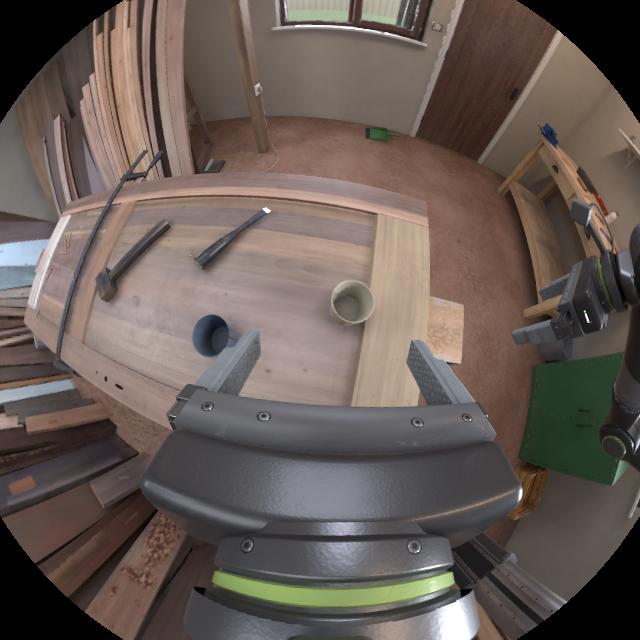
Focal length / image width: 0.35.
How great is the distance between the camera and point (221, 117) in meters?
1.70

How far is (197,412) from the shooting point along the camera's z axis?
0.06 metres

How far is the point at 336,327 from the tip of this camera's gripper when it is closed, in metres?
0.36

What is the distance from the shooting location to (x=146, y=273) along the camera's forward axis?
549 millimetres

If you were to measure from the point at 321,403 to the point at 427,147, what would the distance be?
8.269ft

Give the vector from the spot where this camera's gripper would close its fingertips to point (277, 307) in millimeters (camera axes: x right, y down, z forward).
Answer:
(-113, -50, 371)

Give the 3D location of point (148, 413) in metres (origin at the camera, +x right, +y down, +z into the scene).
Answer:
(-0.465, 0.254, 0.453)

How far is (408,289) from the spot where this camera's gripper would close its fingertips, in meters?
0.45

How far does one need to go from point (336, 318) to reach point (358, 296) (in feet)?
0.26

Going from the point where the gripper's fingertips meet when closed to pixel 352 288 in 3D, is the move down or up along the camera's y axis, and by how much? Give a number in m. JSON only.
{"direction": "up", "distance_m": 0.090}

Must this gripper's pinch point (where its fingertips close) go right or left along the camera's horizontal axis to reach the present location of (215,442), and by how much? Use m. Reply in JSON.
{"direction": "left", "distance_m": 0.041}

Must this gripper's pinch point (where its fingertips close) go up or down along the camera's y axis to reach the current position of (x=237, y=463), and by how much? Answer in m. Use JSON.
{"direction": "down", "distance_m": 0.017}

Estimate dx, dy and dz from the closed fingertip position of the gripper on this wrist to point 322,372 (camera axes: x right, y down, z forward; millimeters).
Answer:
(-5, 99, 340)

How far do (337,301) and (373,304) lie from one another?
103mm

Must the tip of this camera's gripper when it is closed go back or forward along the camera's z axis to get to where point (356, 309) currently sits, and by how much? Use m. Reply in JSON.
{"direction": "forward", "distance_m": 0.373}

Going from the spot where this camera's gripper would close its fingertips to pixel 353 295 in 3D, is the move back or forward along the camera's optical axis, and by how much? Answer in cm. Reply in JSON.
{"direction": "forward", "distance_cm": 36.3}

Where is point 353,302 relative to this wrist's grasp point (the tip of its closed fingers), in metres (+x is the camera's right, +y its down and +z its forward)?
(0.069, -0.062, 0.376)

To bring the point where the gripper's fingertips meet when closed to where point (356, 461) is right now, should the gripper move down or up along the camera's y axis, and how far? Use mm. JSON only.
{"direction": "down", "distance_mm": 17}

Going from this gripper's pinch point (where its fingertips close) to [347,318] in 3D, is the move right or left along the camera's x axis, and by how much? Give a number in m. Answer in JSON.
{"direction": "right", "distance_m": 0.053}

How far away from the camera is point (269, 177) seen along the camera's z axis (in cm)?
61.8
